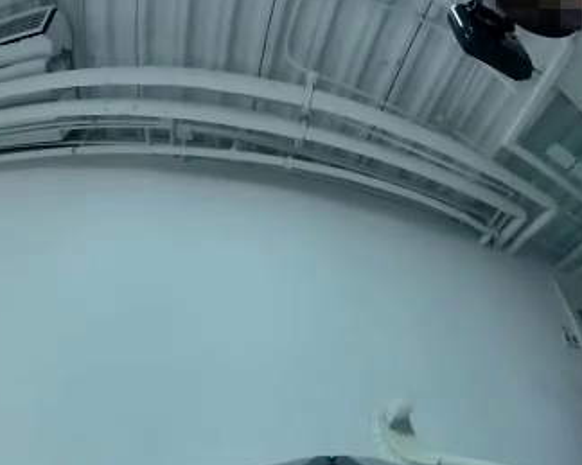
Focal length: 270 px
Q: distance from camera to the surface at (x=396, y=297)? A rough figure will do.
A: Approx. 43 in
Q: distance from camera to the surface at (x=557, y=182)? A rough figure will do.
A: Approx. 52 in
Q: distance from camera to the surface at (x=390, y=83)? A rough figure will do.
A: Approx. 57 in
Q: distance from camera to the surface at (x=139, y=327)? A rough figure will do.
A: Approx. 31 in
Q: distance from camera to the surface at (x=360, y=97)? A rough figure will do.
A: Approx. 60 in
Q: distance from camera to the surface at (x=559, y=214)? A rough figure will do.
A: Approx. 64 in
